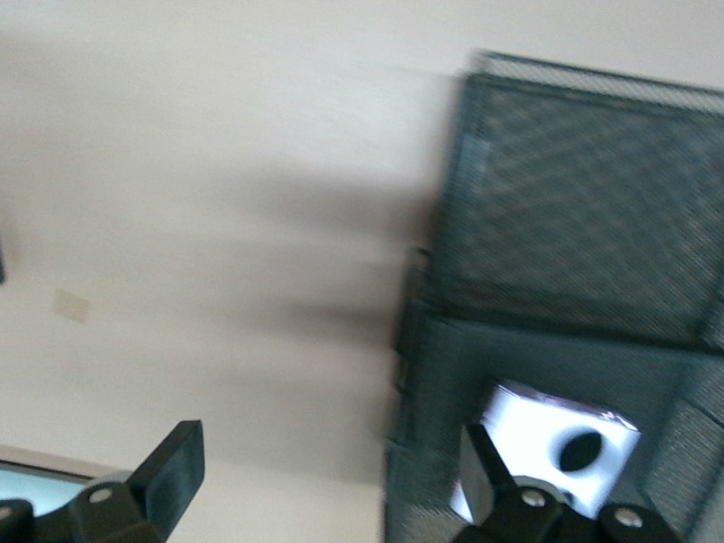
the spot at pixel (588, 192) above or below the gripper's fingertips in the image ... above
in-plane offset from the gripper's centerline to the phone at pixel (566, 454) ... right: 120 millimetres, down: 46 millimetres
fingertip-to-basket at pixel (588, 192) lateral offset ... right: 185 millimetres
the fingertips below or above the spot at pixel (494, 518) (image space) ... above
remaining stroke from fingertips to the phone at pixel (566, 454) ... 65 millimetres
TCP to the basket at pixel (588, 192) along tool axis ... 183 millimetres
